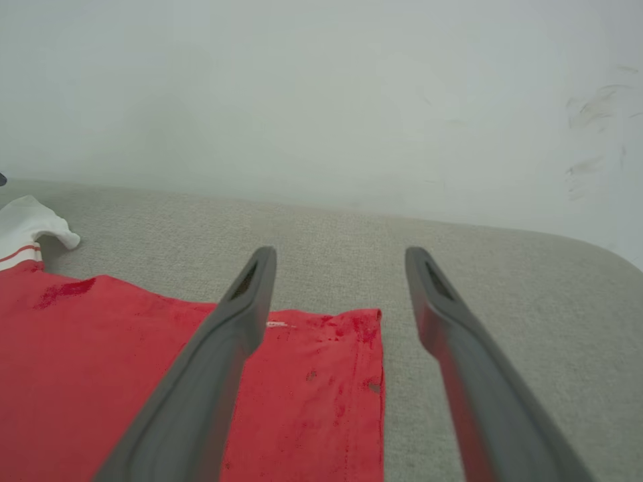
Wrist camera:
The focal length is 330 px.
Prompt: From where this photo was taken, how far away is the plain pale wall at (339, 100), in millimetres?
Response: ~492 millimetres

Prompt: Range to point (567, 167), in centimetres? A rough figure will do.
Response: ~48 centimetres

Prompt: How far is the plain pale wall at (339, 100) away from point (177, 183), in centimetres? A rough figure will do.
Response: ~35 centimetres

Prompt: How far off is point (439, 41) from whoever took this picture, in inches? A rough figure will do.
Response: ~17 inches

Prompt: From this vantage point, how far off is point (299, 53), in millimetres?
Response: ~465 millimetres

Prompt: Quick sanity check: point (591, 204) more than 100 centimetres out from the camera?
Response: Nope

